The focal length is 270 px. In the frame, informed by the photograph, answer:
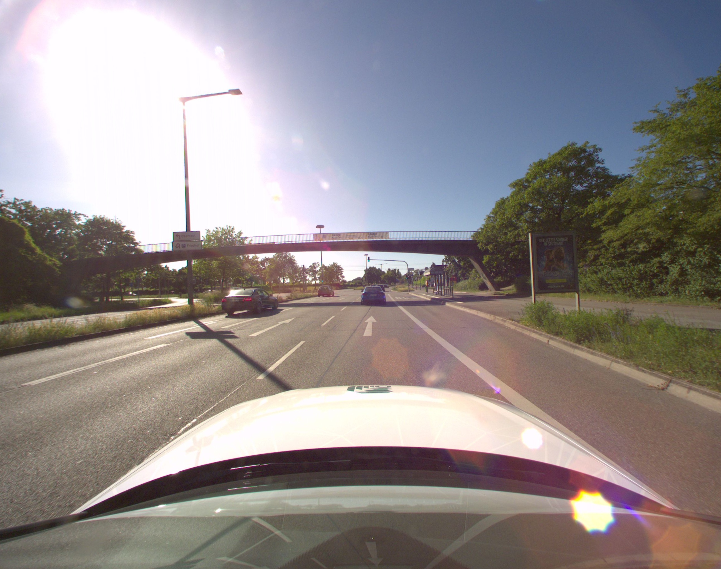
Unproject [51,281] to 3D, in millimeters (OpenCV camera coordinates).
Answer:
(-28004, -165, 24083)

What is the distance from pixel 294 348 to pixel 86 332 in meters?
7.49

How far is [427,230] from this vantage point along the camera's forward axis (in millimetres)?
27877

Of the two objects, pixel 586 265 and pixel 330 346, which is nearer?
pixel 330 346

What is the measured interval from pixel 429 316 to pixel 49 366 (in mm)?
11905

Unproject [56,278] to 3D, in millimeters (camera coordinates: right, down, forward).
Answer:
(-27963, -392, 24406)

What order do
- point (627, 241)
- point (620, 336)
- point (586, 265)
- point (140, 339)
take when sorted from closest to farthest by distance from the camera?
point (620, 336), point (140, 339), point (627, 241), point (586, 265)

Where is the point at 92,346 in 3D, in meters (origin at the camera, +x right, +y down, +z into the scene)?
(-8.16, 1.89, 8.06)

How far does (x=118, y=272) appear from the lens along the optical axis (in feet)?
105

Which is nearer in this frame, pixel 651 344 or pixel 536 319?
pixel 651 344

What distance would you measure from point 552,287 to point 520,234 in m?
12.6

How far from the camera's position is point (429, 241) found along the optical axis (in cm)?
2872

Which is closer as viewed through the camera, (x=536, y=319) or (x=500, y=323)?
(x=536, y=319)

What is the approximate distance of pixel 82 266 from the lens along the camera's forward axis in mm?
30689

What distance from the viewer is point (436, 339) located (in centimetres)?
749

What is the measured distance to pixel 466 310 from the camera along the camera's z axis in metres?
14.3

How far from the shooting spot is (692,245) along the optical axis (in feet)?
34.6

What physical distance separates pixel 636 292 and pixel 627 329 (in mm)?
10049

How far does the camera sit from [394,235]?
28089 millimetres

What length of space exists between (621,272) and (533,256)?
893 cm

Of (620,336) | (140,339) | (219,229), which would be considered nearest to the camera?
(620,336)

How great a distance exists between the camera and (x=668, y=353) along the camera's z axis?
402 centimetres

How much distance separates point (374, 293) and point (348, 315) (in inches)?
231
